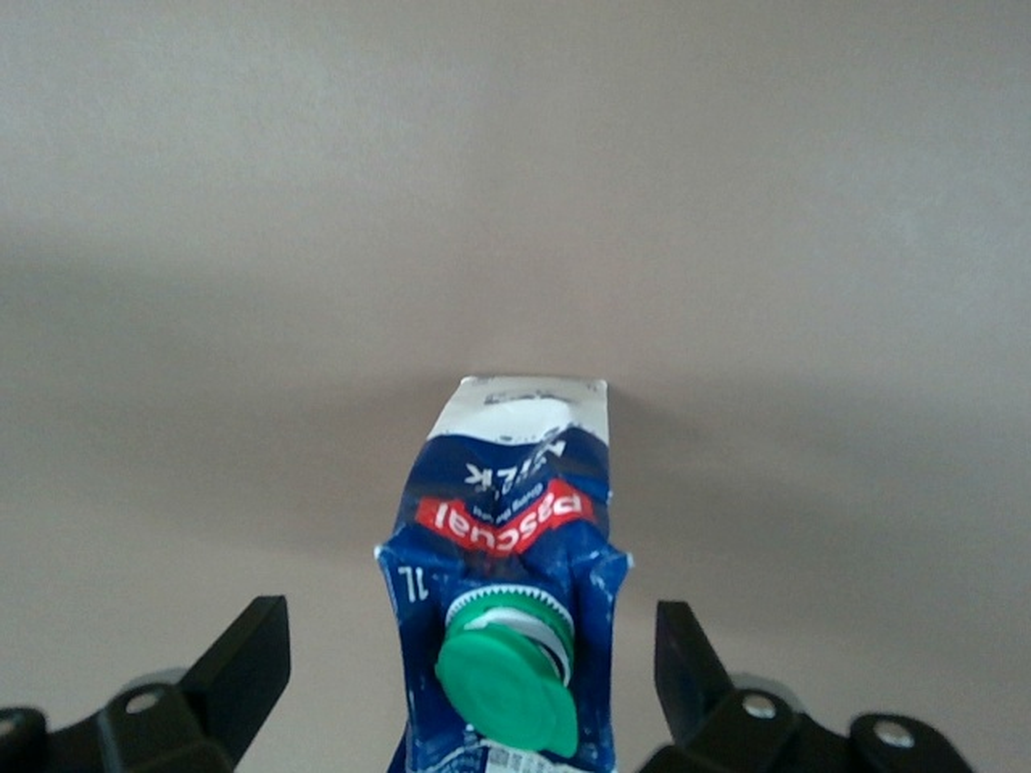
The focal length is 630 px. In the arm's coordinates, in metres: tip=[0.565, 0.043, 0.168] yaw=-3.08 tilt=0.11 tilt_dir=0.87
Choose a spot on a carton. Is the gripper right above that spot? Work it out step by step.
Carton: pixel (508, 501)
Where the gripper would land: (478, 615)
Offset right in the image ≈ 0.006 m
Offset up in the image ≈ 0.024 m
Image right, in the arm's axes = (cos(yaw), sin(yaw)) = (cos(-3.08), sin(-3.08)) = (-0.998, -0.062)
Image up, in the arm's axes = (-sin(yaw), cos(yaw)) = (0.062, -0.998)
Move = offset right * image right + offset up * image up = 0.006 * (-0.998, -0.062) + 0.024 * (0.062, -0.998) = (-0.005, -0.024) m
Goal = tip + move = (0.565, 0.043) + (-0.005, -0.024) = (0.560, 0.019) m
Length of the move = sqrt((-0.005)^2 + (-0.024)^2) = 0.025 m
Lined up (within 0.02 m)? 0.025 >= 0.02, so no
